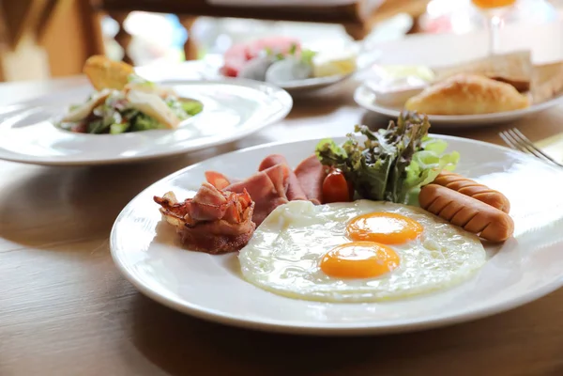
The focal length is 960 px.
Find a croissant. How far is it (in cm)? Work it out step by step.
Pixel: (467, 97)
Endpoints: (406, 101), (524, 95)
Apparent size = sqrt((524 - 406)**2 + (101 - 95)**2) = 118 px
Physical size ~ 10.3 cm
Distance = focal length * physical size / apparent size = 960 * 10.3 / 118 = 83.8 cm
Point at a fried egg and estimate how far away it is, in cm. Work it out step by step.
Pixel: (358, 251)
Endpoints: (240, 251), (484, 253)
Apparent size = sqrt((484 - 240)**2 + (253 - 251)**2) = 244 px
Physical size ~ 15.2 cm
Distance = focal length * physical size / apparent size = 960 * 15.2 / 244 = 59.8 cm
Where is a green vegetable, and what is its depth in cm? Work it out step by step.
Pixel: (390, 159)
Endpoints: (323, 163), (458, 153)
Apparent size = sqrt((458 - 323)**2 + (163 - 153)**2) = 135 px
Physical size ~ 9.6 cm
Distance = focal length * physical size / apparent size = 960 * 9.6 / 135 = 68.3 cm
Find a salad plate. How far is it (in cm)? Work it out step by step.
Pixel: (292, 63)
Endpoints: (205, 63), (378, 57)
Apparent size = sqrt((378 - 205)**2 + (63 - 57)**2) = 173 px
Physical size ~ 18.6 cm
Distance = focal length * physical size / apparent size = 960 * 18.6 / 173 = 103.2 cm
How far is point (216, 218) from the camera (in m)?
0.615
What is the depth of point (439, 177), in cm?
66.7
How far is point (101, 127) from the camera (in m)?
0.848
